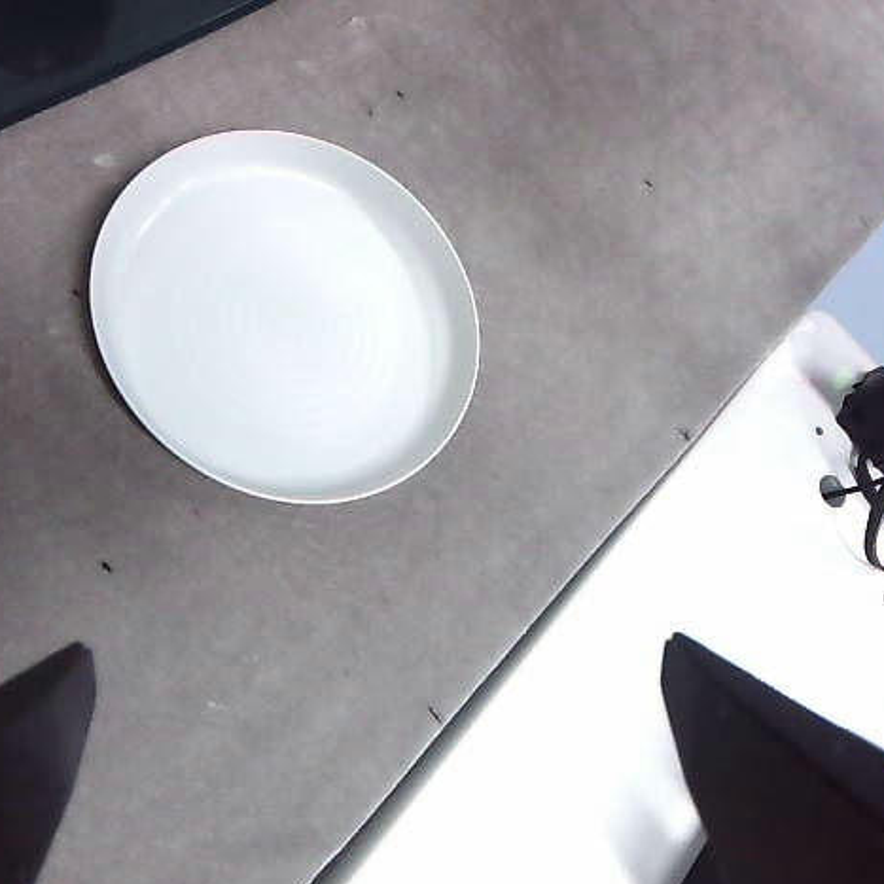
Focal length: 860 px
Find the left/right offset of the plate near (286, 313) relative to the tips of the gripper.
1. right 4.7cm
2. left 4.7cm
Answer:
2.
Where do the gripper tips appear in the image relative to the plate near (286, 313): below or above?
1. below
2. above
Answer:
1.
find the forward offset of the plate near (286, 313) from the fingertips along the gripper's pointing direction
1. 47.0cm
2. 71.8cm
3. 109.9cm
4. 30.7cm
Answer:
4.
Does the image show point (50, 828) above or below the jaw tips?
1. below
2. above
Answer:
1.
